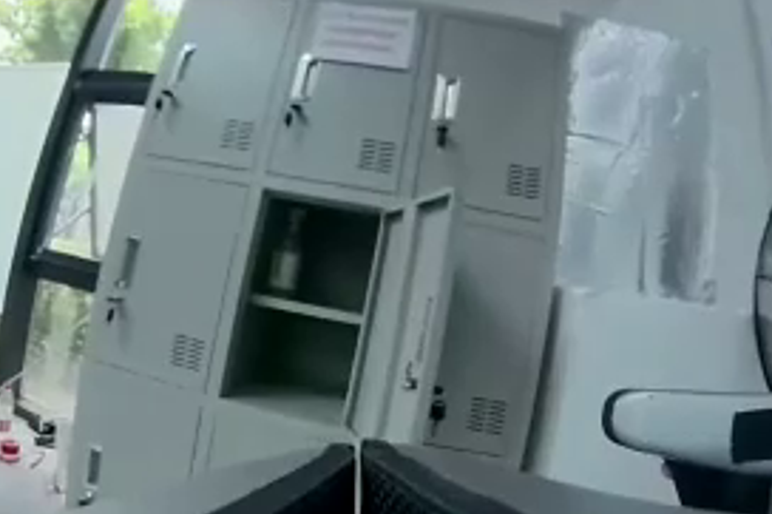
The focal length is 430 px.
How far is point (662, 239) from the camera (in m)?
0.813
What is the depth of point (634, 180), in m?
0.836
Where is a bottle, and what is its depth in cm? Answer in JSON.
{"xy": [288, 257], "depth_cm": 90.8}
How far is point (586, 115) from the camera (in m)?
0.861
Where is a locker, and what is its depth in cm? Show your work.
Position in the image: (163, 285)
Edges: (143, 372), (186, 175)
Span in pixels = sqrt((186 - 143)^2 + (372 - 175)^2) = 202 px
Real span ≈ 40.8 cm
Depth = focal length * real span / span in pixels = 430 * 40.8 / 202 = 86.9 cm
